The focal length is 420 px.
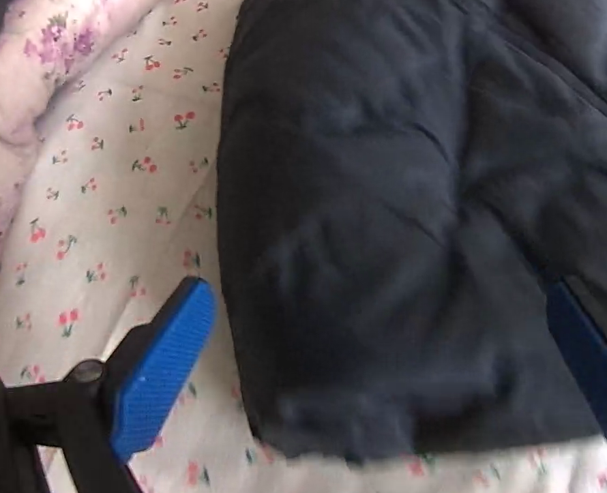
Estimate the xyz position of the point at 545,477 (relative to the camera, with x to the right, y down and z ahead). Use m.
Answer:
(0.115, 0.127, 0.169)

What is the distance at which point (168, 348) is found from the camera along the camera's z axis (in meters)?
0.090

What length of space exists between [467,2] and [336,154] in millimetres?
97

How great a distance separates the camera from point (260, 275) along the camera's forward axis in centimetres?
14.3

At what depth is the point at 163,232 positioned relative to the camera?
0.234 m

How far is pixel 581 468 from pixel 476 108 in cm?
19.7

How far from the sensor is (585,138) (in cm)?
13.2

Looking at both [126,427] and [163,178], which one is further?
[163,178]

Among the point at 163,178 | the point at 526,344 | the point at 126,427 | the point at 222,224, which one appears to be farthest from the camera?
the point at 163,178

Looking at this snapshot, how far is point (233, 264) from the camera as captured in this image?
0.156 meters

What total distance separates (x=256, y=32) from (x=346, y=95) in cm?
7.4

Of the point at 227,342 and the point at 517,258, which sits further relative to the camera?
the point at 227,342

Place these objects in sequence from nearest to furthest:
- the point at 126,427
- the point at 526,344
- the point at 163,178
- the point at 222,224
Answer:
the point at 126,427
the point at 526,344
the point at 222,224
the point at 163,178

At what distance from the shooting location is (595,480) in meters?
0.163

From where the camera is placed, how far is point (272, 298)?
14.0 centimetres

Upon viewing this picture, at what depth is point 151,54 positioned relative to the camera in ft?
0.938

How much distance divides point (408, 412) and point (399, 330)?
0.094ft

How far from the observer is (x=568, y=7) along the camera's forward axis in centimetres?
14.2

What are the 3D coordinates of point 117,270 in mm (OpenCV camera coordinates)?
(-107, 17, 225)

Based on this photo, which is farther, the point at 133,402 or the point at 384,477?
the point at 384,477

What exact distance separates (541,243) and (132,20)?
31.8 cm

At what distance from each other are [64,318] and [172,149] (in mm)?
125

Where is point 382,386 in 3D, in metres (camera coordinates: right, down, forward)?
(0.022, 0.044, 0.123)
